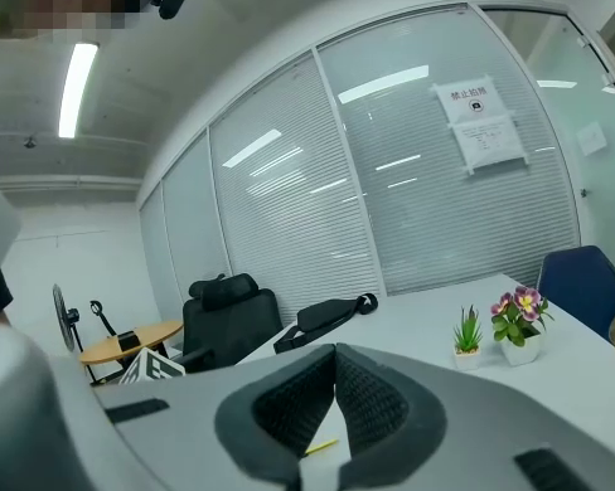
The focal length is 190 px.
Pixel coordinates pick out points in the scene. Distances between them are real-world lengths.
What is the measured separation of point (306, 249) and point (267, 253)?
0.962 feet

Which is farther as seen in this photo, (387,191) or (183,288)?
(183,288)

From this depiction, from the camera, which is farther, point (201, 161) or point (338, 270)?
point (201, 161)

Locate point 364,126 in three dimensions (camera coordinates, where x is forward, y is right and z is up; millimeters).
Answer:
(858, 276, 615)

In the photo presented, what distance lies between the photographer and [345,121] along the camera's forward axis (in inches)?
35.65

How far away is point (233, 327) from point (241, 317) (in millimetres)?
73

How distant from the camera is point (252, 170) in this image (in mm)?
1240

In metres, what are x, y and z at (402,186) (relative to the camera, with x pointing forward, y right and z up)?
(0.800, 0.437, 0.280)

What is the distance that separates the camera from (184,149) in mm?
1668

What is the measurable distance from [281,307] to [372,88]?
139.5cm

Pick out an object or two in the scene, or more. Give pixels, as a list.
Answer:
- knife [321, 447]

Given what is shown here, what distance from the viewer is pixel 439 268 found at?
0.740 meters

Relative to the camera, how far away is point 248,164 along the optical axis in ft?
4.119

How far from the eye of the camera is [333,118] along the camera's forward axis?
93.5 centimetres

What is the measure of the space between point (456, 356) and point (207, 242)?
5.648ft

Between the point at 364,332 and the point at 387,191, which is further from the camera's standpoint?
the point at 387,191

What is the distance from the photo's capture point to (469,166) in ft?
2.045

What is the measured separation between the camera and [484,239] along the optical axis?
2.050ft
